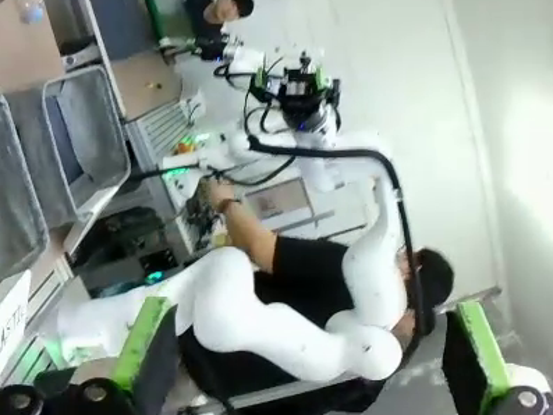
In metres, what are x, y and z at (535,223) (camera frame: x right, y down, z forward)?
(1.774, 0.123, 3.159)

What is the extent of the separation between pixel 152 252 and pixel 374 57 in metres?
2.277

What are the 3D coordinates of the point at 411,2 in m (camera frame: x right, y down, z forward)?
(1.012, -1.529, 3.475)

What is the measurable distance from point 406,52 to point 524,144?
1163mm

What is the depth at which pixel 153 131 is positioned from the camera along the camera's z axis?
214.6 cm

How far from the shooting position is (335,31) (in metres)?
3.547

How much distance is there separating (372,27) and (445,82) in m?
0.712

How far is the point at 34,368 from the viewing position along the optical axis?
814 mm

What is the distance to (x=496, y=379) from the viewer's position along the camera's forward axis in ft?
0.327

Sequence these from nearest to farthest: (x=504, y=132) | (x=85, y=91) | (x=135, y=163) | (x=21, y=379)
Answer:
(x=21, y=379), (x=85, y=91), (x=135, y=163), (x=504, y=132)

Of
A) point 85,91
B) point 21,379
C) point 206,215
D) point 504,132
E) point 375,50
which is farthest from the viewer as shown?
point 375,50

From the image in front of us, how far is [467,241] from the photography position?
4107 mm

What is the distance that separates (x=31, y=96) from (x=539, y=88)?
2679mm

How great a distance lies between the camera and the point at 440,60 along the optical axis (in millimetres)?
3615

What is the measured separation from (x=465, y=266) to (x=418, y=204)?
0.771 m

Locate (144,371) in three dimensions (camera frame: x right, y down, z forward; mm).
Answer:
(-31, 39, 113)

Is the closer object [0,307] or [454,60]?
[0,307]

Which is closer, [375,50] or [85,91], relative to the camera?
[85,91]

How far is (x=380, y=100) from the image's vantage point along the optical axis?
3.716 meters

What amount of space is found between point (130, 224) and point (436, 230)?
2.655 metres

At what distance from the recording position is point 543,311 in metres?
3.318

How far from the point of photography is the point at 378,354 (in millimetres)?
929

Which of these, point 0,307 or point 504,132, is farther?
point 504,132
